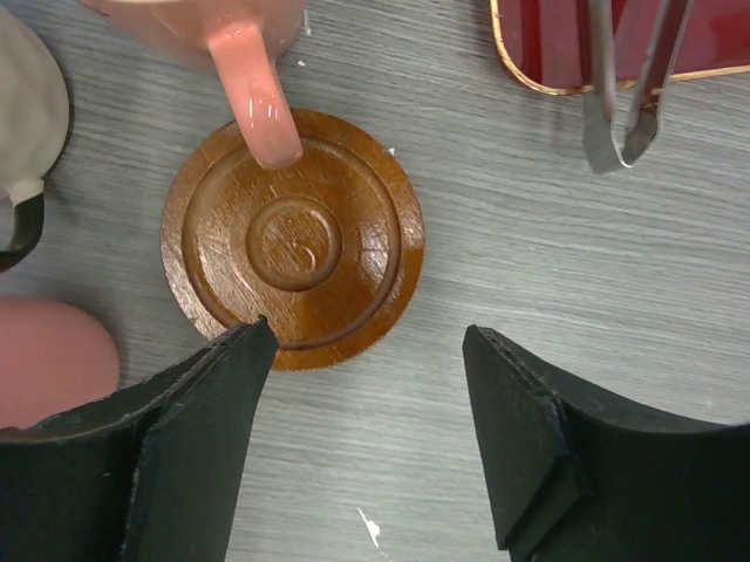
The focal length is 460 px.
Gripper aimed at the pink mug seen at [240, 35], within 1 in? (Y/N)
N
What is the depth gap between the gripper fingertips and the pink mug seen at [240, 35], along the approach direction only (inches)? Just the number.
2.0
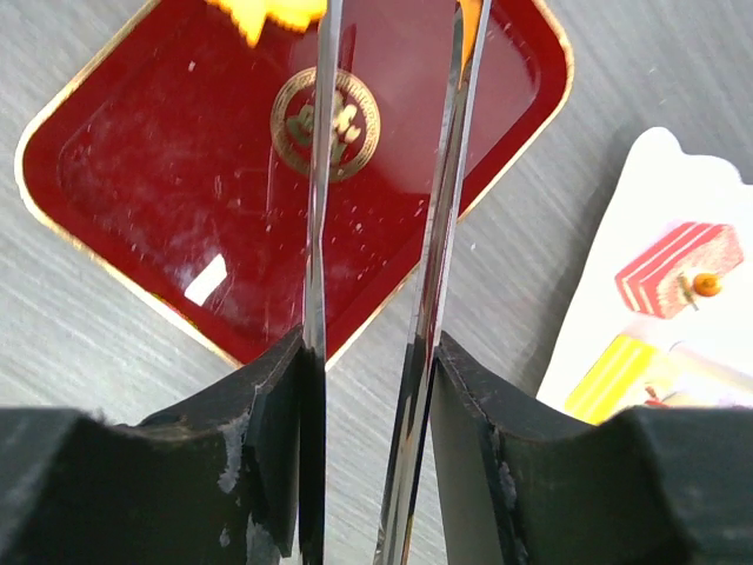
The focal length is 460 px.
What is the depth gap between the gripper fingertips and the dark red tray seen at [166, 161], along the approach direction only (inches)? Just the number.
3.9
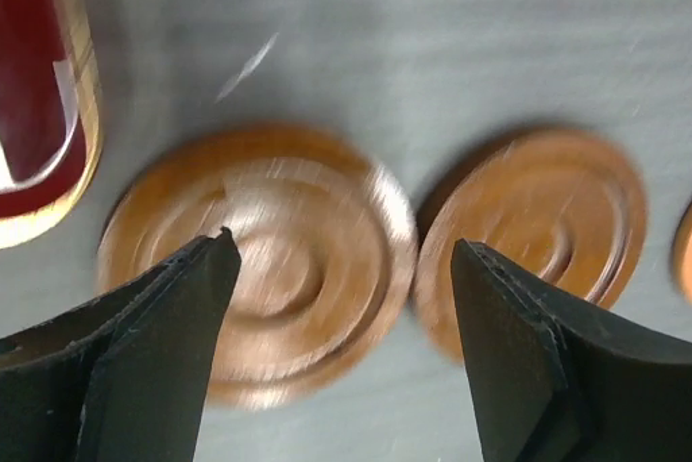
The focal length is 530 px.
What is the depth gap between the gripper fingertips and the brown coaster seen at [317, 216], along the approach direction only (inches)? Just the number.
1.1
